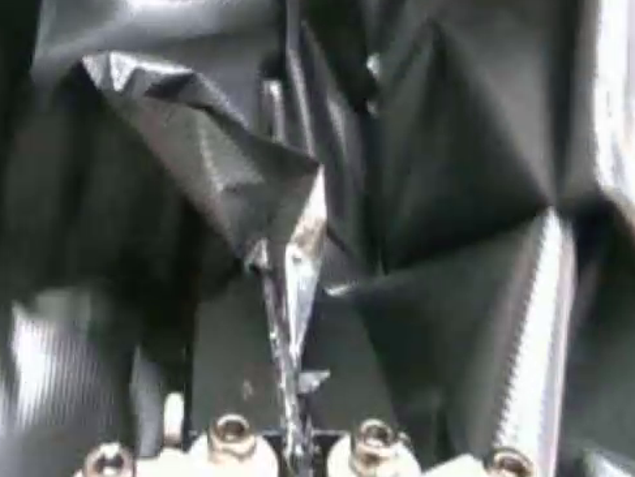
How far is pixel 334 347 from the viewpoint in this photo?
11.2 centimetres

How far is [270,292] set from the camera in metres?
0.117

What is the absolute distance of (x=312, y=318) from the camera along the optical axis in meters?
0.115

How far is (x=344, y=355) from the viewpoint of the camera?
0.111 m

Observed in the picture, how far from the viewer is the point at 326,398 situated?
0.344 feet
